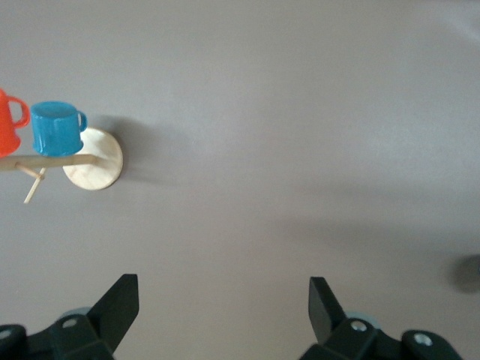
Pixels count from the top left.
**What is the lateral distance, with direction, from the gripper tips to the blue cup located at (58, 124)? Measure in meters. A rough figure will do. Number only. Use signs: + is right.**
-0.27

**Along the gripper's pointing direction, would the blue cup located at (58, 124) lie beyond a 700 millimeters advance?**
no

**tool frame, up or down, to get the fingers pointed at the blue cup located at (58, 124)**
up

